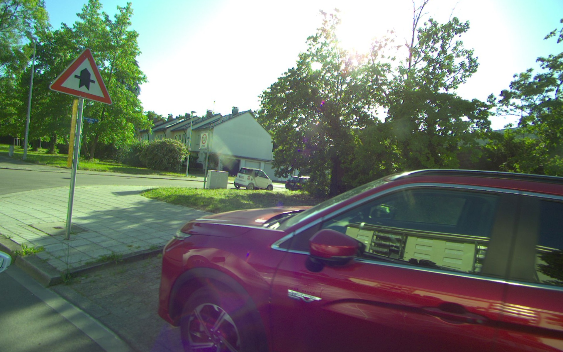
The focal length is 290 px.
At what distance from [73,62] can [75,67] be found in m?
0.09

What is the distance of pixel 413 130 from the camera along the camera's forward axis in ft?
32.7

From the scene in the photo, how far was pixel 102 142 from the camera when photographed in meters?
31.6

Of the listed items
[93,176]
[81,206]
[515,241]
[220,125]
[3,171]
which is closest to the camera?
[515,241]

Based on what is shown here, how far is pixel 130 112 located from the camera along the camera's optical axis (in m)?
28.1

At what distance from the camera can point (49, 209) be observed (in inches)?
259

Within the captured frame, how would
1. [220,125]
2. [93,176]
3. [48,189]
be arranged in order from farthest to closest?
[220,125] → [93,176] → [48,189]

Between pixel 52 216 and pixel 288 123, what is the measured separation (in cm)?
1328

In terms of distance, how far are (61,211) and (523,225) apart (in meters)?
8.06

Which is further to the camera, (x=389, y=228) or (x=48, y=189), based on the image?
(x=48, y=189)

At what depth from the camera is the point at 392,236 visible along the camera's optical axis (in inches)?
106

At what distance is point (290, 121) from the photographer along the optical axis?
16596 millimetres

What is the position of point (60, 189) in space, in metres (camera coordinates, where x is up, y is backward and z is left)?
(-0.18, -10.21, 7.84)

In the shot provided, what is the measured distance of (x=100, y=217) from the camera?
6248mm

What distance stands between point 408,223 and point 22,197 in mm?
10419

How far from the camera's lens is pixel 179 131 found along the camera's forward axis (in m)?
47.9

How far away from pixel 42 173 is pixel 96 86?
15043mm

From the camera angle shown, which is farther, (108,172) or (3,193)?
(108,172)

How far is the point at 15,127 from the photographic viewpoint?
4200cm

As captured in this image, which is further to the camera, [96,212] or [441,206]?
[96,212]

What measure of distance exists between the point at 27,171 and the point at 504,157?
23.6 m

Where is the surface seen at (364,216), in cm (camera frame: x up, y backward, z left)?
(-19, -172, -48)

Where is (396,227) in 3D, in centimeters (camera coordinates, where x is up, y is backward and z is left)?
(-42, -292, -115)
